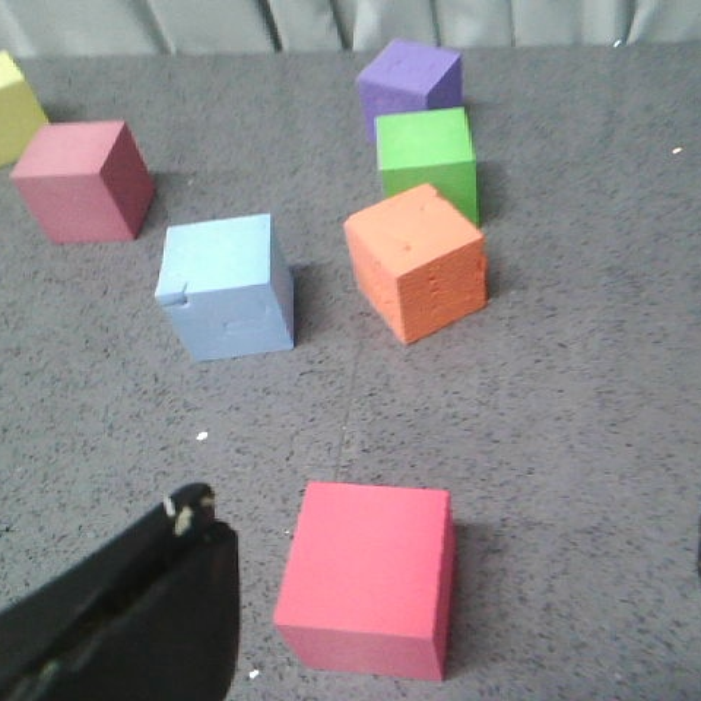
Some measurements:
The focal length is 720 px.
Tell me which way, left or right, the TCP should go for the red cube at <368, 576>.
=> Easy: left.
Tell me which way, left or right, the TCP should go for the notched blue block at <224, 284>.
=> Easy: left.
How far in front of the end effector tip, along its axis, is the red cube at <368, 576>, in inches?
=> 5.4 inches more.
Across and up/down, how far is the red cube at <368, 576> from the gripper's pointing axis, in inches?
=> In the tool frame, pointing the fingers straight at the red cube at <368, 576> calls for a shift of 1.4 inches to the left and 4.7 inches down.
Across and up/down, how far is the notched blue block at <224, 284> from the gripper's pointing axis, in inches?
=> Shift 5.1 inches to the left and 1.7 inches down.
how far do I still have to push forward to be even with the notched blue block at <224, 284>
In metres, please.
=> The notched blue block at <224, 284>: 0.286 metres.
